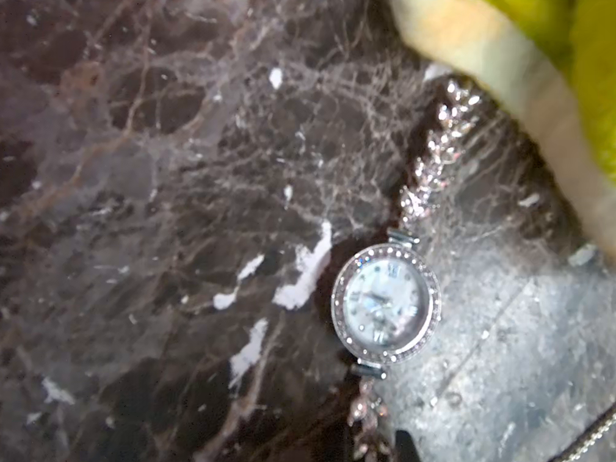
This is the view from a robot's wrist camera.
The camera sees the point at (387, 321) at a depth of 0.10 metres.
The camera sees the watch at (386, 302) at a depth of 0.10 metres.
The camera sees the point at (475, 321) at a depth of 0.10 metres.
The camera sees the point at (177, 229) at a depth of 0.10 metres.
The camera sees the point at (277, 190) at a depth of 0.10 metres.
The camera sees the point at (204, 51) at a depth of 0.10 metres.
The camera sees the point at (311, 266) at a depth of 0.10 metres.
